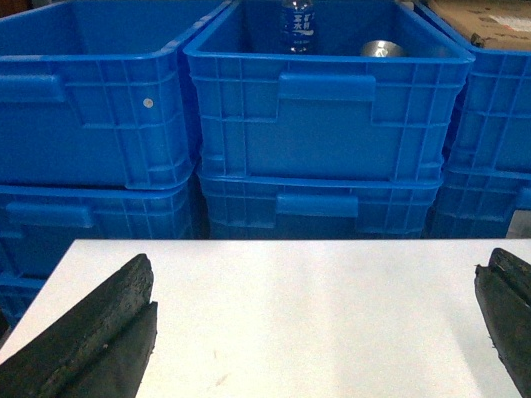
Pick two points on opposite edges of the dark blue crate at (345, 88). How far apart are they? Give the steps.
Actual span ≈ 29.1 cm
Opposite edges: (196, 85), (459, 91)
Span in the image = √((459 - 196)² + (91 - 85)²) = 263 px
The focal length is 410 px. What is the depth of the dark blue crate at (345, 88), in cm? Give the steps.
Depth = focal length · actual span / span in the image = 410 · 29.1 / 263 = 45.4 cm
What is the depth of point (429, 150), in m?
0.485
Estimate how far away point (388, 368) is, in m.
0.347
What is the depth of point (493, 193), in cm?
54.5
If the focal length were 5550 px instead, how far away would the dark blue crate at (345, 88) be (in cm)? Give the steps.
Depth = focal length · actual span / span in the image = 5550 · 29.1 / 263 = 614.1 cm
